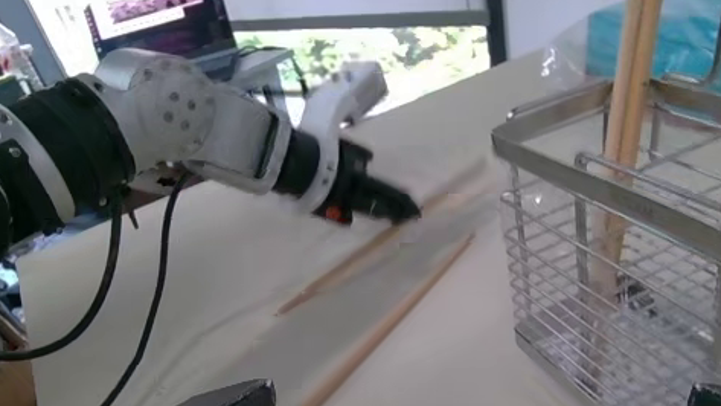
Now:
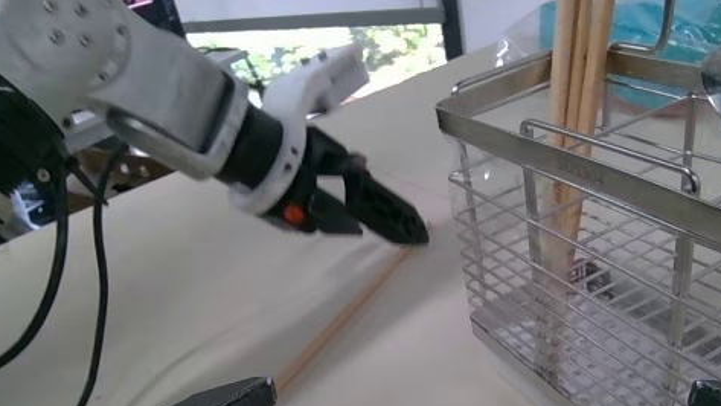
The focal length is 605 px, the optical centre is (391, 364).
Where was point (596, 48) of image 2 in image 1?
[650, 78]
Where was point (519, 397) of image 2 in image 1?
out of view
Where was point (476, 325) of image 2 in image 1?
[519, 336]
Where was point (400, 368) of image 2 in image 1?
[444, 374]
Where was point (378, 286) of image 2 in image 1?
[423, 293]
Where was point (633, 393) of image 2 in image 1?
out of view
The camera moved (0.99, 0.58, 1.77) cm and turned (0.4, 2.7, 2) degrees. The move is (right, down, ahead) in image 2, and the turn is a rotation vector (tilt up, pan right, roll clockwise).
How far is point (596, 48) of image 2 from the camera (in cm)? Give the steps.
Same point in image 1: (650, 78)
Lens distortion: small
With the camera's turn undone = (650, 78) rotated by (-0.4, -2.7, -2) degrees = (606, 80)
Shift in y = 80 - 48 = 32 px
Pixels from centre = 80 - 364 = -284 px
Depth = (focal length × move down - pixels from centre × move ahead) / shift = (605 × 0.58 - (-284) × 1.77) / 32 = (350.9 - (-502.68)) / 32 = 853.58 / 32 = 26.7 cm
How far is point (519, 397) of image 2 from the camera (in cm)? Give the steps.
Same point in image 1: out of view, so can't triangulate
Depth ≈ 30.9 cm
